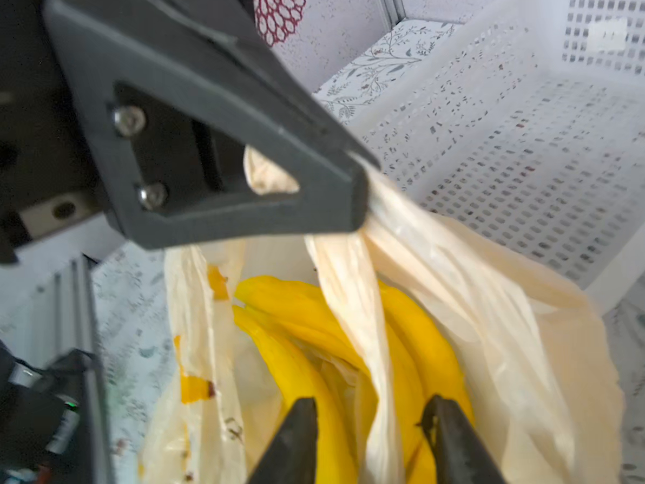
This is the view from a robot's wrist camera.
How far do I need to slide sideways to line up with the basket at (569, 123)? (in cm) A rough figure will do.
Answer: 21 centimeters to the right.
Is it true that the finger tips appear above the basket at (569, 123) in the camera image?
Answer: No.
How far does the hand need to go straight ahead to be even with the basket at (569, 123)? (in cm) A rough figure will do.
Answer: Approximately 34 centimeters.
